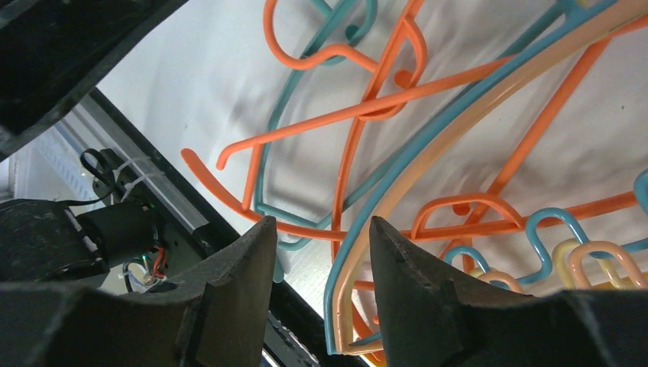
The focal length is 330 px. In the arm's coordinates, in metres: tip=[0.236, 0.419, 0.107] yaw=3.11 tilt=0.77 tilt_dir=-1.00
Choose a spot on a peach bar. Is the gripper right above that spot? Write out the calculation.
Peach bar: pixel (405, 184)
Where the gripper would land: (364, 192)
Offset right in the image ≈ 0.024 m
Offset up in the image ≈ 0.009 m
Image right, in the arm's axes = (cos(yaw), sin(yaw)) = (cos(3.11), sin(3.11)) = (-1.000, 0.032)
Image up, in the arm's axes = (-sin(yaw), cos(yaw)) = (-0.032, -1.000)
Move = offset right × image right + offset up × image up = 0.024 × (-1.000, 0.032) + 0.009 × (-0.032, -1.000) = (-0.024, -0.008) m
New position = tip + move = (0.236, 0.419) + (-0.024, -0.008) = (0.212, 0.411) m
Distance to move = √((-0.024)² + (-0.008)²) = 0.025 m
Lined up (within 0.02 m)? 0.025 ≥ 0.02, so no
